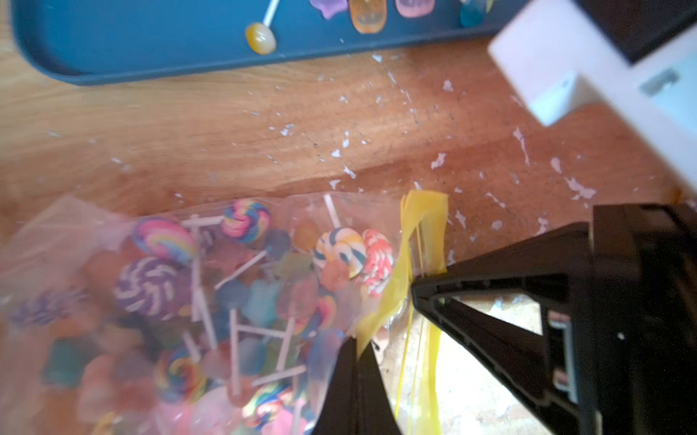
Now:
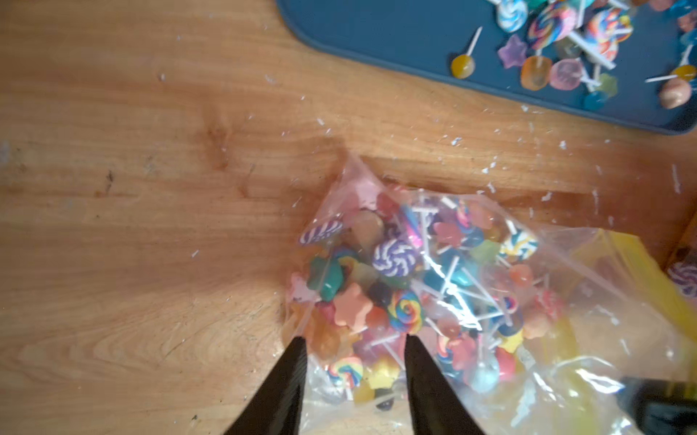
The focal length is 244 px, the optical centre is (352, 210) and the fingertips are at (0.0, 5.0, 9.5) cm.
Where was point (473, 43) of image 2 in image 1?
[274, 5]
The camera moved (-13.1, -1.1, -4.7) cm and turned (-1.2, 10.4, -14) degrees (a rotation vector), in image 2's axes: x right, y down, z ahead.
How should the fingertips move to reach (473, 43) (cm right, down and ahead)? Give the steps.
Same point in image 1: (274, 5)
Lens distortion: small
Corrected for the turn = (274, 5) rotated by (1.2, -10.4, 14) degrees = (279, -36)
Disparity in x = 279 − 473 = -194 px
Pixels from centre = 279 − 352 = -73 px
Depth = (focal length × move right − pixels from centre × move ahead) / disparity = (244 × (-13.1) − (-73) × (-4.7)) / (-194) = (-3196.4 − 343.1) / (-194) = -3539.5 / (-194) = 18.2 cm
Right of the camera ≈ 9.0 cm
Down from the camera ≈ -11.7 cm
Offset = (right, down, depth) − fingertips = (9.0, -11.7, 18.2) − (0.0, 5.0, 9.5) = (9.0, -16.7, 8.7) cm
Would the fingertips close on that exact spot? no
